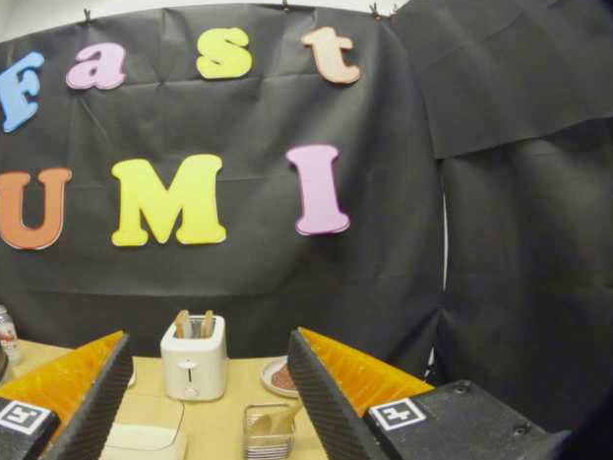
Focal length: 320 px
| pixel <417, 261> camera distance | 1.030 m. |
| z offset pixel <219, 18> from pixel <92, 166> | 0.160 m. |
| distance from pixel <92, 166> to pixel <219, 362> | 0.755 m. |
| camera depth of pixel <219, 362> | 0.585 m. |
| pixel <92, 253> depth estimate | 0.780 m. |
| pixel <308, 185> camera range | 0.950 m. |
